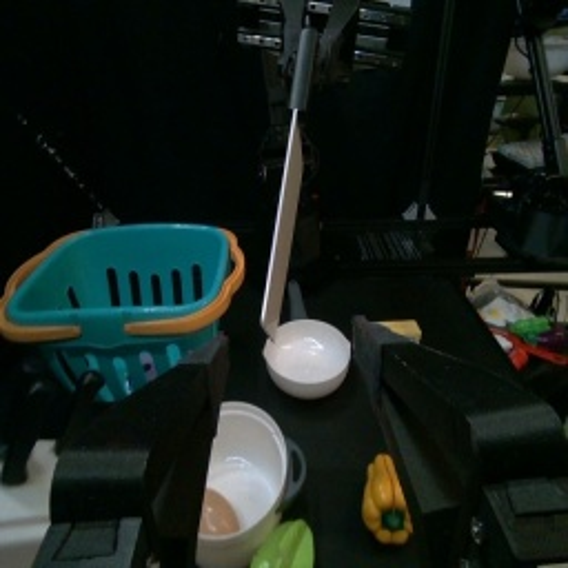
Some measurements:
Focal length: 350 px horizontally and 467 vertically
The spot at (x=89, y=484) appears at a camera distance of 69 mm.
Relative to the camera, the spot at (x=103, y=484) sits at a depth of 69 mm.
Looking through the camera, the spot at (x=127, y=524) is about 68 mm away.
